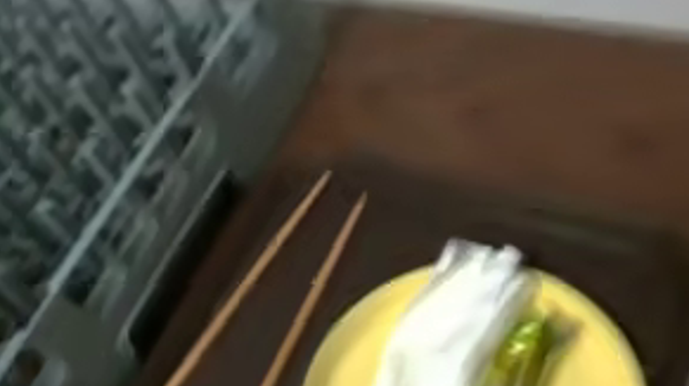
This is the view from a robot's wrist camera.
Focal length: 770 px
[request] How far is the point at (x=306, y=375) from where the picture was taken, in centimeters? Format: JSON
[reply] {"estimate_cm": 47.0}
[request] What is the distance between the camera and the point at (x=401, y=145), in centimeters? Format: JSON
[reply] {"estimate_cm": 56.7}
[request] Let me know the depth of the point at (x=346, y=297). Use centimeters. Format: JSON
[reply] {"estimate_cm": 49.5}
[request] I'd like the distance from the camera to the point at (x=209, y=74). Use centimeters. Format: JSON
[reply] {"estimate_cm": 52.6}
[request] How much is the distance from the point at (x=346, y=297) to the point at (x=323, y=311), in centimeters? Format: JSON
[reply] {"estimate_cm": 1.8}
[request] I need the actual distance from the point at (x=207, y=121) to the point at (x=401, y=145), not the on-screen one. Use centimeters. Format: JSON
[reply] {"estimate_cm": 14.1}
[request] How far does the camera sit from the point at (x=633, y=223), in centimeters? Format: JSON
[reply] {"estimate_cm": 47.2}
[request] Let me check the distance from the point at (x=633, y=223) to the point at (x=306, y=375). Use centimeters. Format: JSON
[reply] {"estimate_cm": 21.9}
